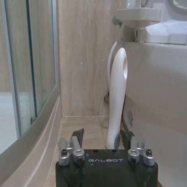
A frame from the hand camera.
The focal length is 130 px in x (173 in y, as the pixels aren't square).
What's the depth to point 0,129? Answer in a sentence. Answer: It's roughly 64.6cm from the lens.
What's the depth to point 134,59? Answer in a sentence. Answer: It's roughly 53.2cm from the lens.
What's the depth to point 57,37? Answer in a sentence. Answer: It's roughly 74.7cm from the lens.
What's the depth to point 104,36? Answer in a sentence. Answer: It's roughly 80.6cm from the lens.
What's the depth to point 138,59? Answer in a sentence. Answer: It's roughly 50.2cm from the lens.
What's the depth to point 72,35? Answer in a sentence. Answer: It's roughly 76.7cm from the lens.
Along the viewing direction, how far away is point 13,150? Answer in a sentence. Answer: It's 32.8cm away.
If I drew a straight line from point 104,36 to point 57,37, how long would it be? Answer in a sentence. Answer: It's about 29.1cm.
